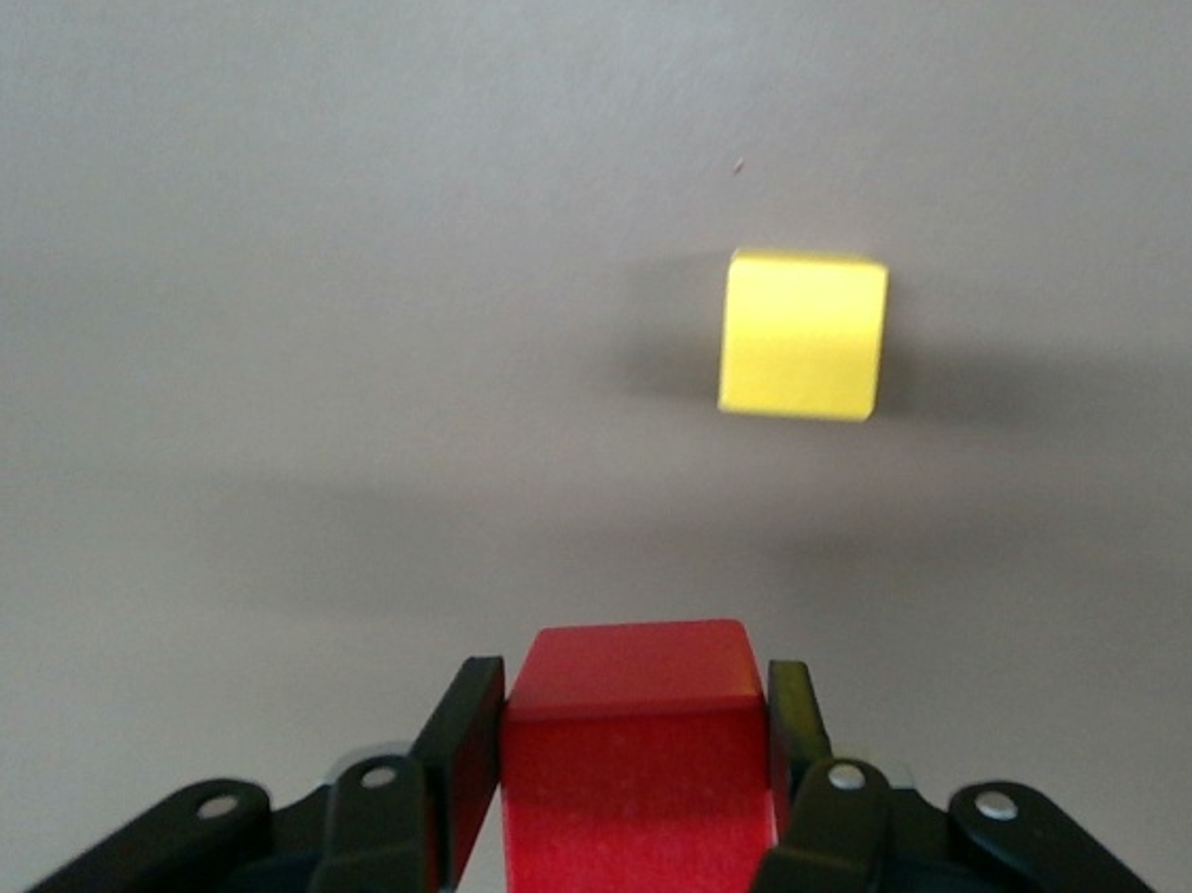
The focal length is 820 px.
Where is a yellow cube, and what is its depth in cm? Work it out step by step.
Position in the image: (802, 310)
Opposite edges: (797, 415), (809, 254)
Size in the image = √((809 − 797)² + (415 − 254)²) = 161 px
Real size ≈ 5.2 cm
Depth = focal length × real size ÷ size in the image = 820 × 5.2 ÷ 161 = 26.5 cm
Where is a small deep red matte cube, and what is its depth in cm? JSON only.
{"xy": [633, 732], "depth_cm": 14.6}
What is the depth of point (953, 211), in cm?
29.9
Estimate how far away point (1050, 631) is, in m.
0.336
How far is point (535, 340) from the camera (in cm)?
31.9
